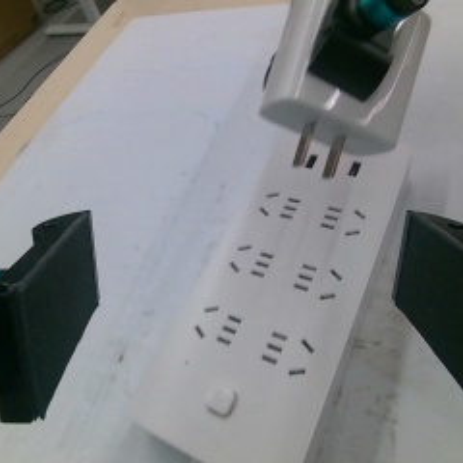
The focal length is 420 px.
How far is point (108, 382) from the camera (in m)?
0.247
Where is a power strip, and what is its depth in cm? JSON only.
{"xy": [282, 290], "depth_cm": 22.2}
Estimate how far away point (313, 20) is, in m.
0.140
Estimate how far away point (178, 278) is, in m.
0.279
